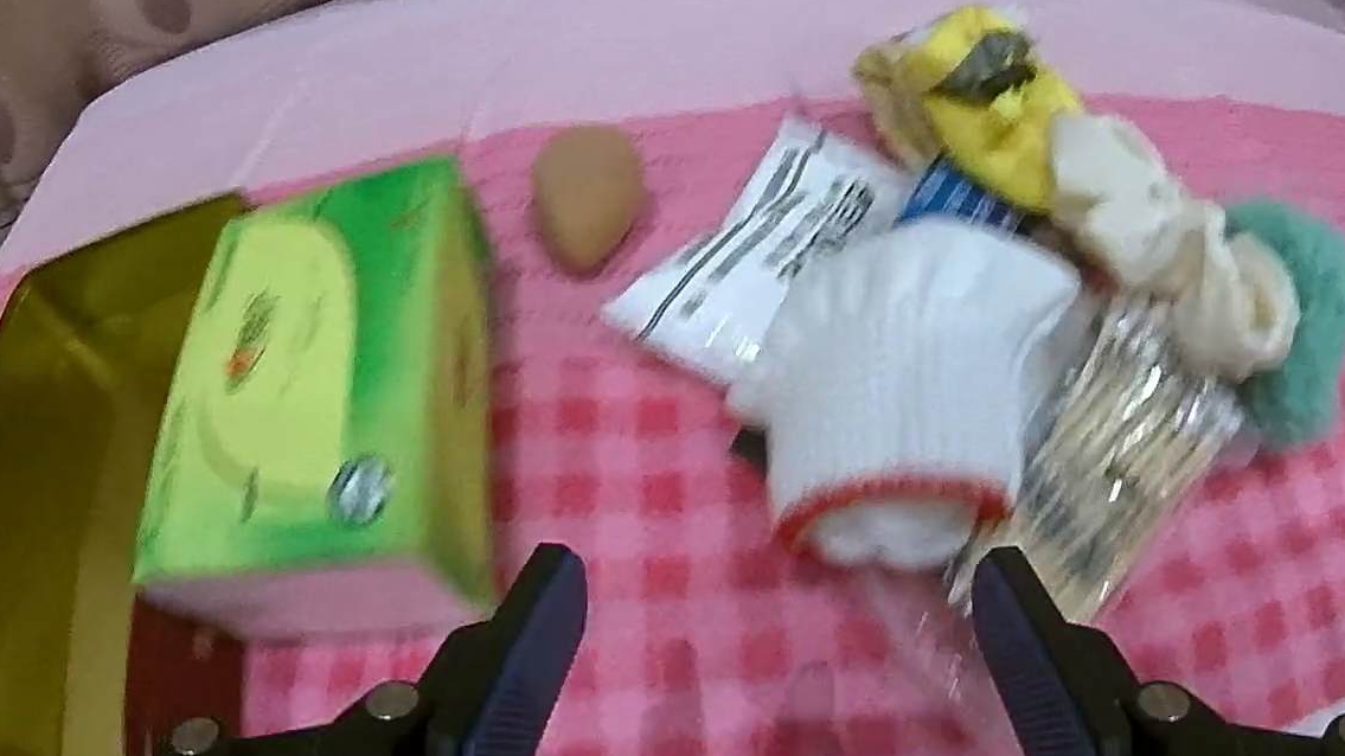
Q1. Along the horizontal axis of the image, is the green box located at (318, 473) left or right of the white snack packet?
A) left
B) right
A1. A

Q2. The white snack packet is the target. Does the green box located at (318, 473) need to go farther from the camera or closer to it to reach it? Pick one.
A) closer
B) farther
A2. B

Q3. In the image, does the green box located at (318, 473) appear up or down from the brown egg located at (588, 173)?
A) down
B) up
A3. A

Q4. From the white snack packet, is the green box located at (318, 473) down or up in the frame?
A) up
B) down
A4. B

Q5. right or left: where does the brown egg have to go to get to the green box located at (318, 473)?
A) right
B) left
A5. B

